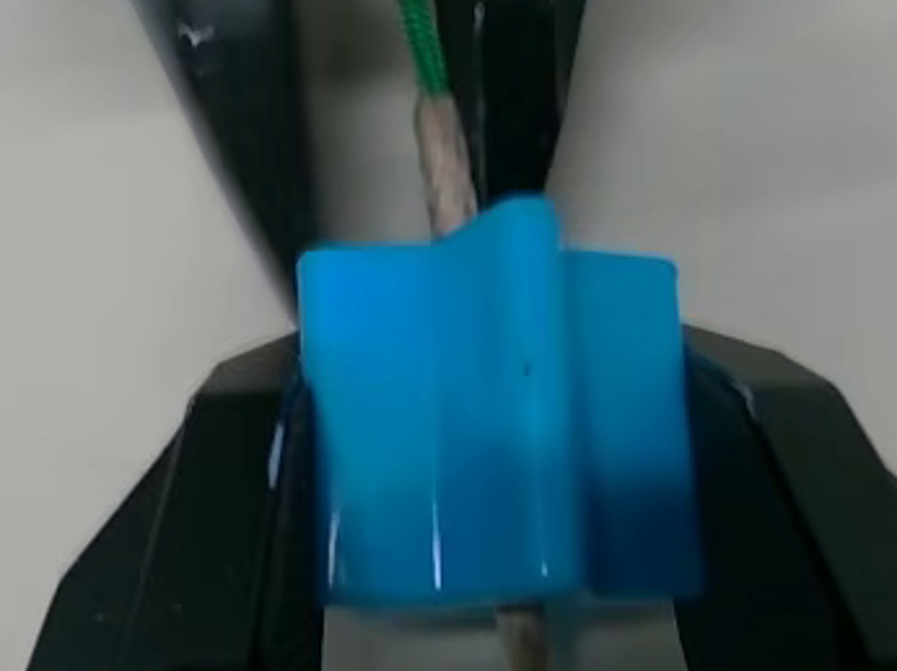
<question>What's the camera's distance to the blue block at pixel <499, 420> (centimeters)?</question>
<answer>7.7</answer>
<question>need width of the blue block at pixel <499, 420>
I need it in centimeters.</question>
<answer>3.0</answer>
